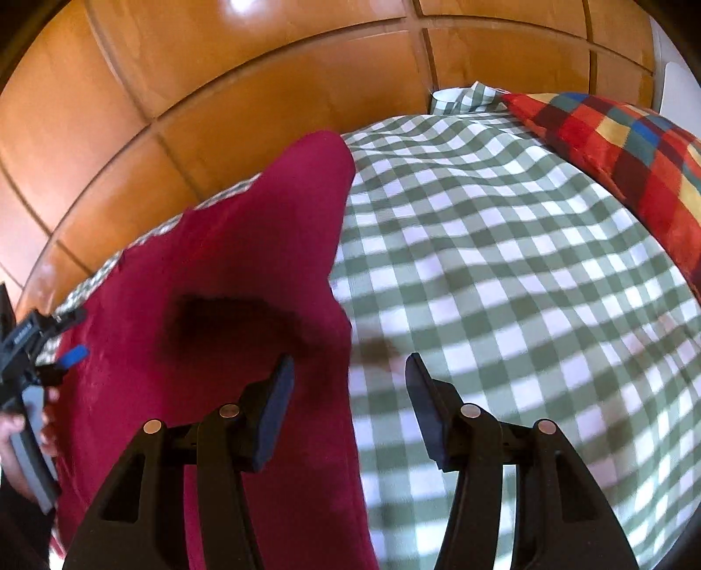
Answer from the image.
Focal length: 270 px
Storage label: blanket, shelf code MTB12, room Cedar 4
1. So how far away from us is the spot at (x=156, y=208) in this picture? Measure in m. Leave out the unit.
0.362
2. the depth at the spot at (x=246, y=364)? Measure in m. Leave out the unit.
0.155
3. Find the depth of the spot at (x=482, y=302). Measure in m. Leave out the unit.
0.133
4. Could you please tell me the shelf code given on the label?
The shelf code on the label is MTB12.
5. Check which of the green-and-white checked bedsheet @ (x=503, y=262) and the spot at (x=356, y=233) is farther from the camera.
spot at (x=356, y=233)
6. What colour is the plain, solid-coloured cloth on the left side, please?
Dark red
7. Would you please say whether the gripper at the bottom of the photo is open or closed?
The gripper is open, with its two jaws apart.
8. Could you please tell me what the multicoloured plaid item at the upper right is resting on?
The checked sheet
